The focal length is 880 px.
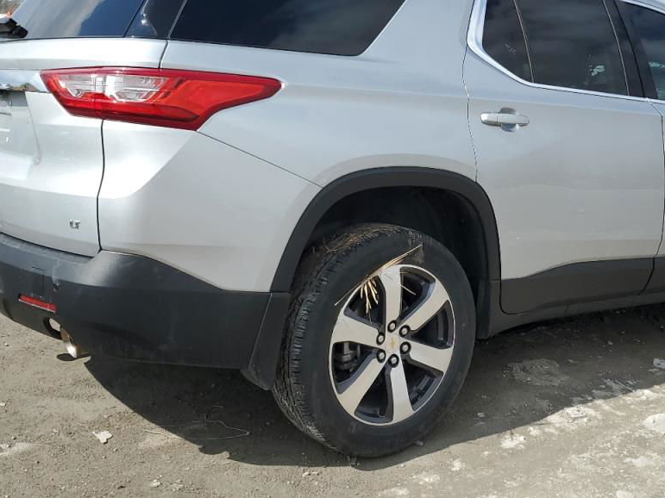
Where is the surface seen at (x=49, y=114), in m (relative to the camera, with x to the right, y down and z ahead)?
(-0.90, -0.44, 2.87)

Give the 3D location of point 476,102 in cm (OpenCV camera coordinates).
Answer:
(55, -56, 328)

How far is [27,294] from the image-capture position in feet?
9.51

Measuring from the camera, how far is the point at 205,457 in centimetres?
330

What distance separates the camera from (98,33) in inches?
112

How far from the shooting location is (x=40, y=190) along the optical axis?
9.47 feet

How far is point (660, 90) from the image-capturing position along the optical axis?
4.07m

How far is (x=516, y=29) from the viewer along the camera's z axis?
3.56 meters

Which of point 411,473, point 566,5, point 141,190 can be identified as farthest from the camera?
point 566,5

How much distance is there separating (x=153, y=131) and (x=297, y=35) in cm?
62

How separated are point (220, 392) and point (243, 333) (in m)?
1.10

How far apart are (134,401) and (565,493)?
181cm

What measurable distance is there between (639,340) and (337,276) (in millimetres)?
2498

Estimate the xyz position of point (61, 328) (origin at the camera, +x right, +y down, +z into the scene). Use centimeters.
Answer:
(-87, 25, 291)

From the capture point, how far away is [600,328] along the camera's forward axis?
4.93m

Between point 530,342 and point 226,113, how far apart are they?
8.34 ft

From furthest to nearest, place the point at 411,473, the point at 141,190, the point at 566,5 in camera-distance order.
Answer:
the point at 566,5 → the point at 411,473 → the point at 141,190

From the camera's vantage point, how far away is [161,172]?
2.64 meters

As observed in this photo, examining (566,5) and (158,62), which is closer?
(158,62)

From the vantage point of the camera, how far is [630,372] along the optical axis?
168 inches

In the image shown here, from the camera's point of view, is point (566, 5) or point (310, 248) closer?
point (310, 248)

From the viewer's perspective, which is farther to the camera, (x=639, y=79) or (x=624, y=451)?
(x=639, y=79)

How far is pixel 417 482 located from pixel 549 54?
72.1 inches
